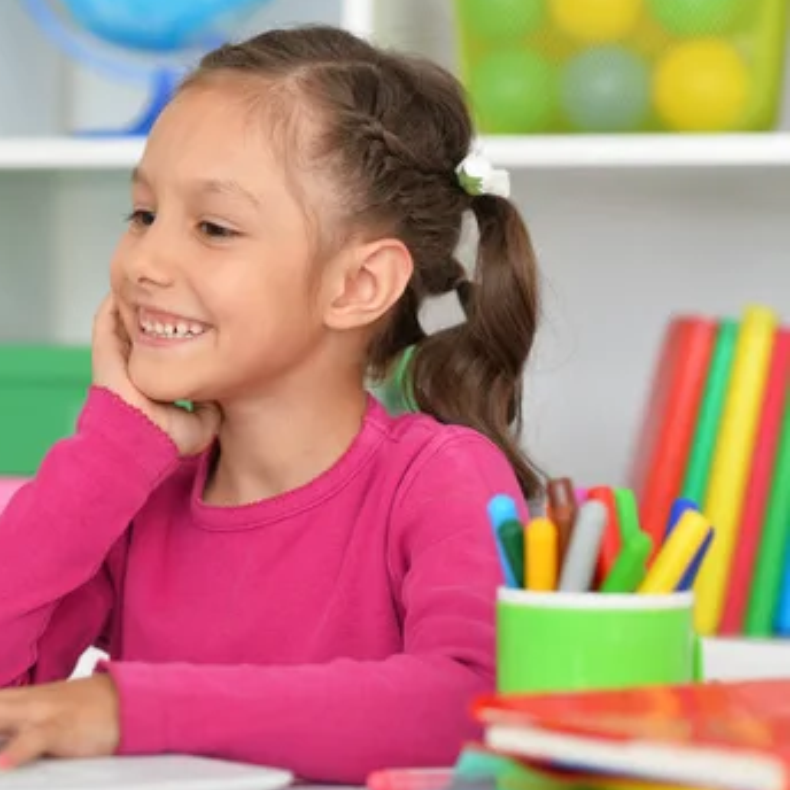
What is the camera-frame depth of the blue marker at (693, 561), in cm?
138.8
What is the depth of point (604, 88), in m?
2.320
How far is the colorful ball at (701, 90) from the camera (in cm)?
230.4
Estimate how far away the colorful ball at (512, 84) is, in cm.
233.5
